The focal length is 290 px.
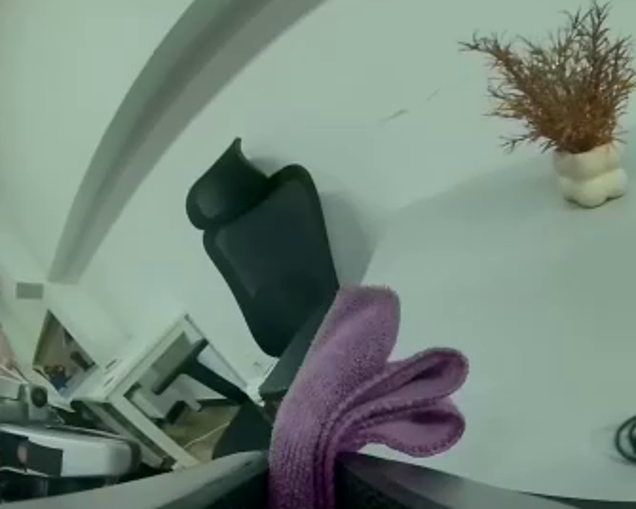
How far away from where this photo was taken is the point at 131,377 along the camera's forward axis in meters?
1.040

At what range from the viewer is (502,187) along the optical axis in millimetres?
564

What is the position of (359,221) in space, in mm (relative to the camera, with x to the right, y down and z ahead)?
(124, -101, 871)

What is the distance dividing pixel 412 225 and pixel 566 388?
1.699 ft

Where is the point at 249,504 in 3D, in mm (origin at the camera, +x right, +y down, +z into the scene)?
(-22, 81, 70)

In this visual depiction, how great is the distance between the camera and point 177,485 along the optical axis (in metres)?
0.061

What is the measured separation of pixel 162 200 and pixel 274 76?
2.173 feet

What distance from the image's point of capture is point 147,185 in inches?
42.71

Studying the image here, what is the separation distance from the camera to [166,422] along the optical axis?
1.941m

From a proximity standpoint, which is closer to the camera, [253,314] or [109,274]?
[253,314]

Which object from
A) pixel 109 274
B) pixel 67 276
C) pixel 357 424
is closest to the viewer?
pixel 357 424

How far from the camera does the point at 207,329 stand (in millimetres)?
1413

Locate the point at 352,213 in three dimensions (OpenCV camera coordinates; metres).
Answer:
(0.101, -0.123, 0.868)

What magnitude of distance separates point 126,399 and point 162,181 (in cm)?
93.3

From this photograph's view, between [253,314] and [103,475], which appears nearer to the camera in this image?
[103,475]

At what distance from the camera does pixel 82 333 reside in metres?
1.755

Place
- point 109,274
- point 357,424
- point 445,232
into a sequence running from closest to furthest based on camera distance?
point 357,424
point 445,232
point 109,274

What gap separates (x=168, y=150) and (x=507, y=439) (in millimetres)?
1182

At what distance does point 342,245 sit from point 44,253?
1909mm

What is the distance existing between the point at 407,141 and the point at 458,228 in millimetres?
332

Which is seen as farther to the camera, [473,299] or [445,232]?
[445,232]

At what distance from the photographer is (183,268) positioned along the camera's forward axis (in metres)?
1.249

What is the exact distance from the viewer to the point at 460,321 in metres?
0.290
